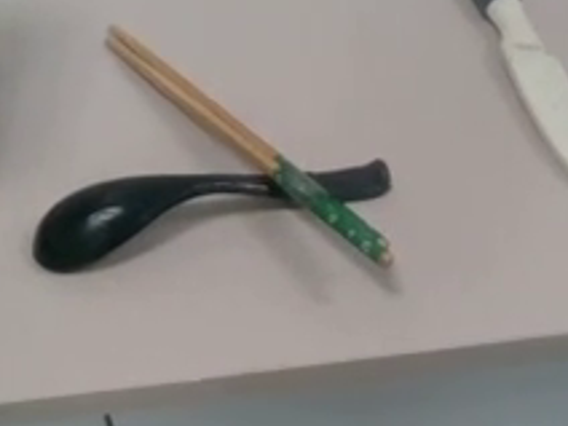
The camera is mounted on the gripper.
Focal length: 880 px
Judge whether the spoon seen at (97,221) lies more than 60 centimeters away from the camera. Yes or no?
No
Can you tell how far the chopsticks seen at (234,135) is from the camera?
About 42.3 centimeters from the camera.
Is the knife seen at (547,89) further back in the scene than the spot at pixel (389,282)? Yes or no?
Yes
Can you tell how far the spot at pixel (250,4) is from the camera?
Looks like 53.6 centimeters.
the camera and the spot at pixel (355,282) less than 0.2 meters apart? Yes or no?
No
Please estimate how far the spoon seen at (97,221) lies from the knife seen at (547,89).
About 24.0 centimeters.
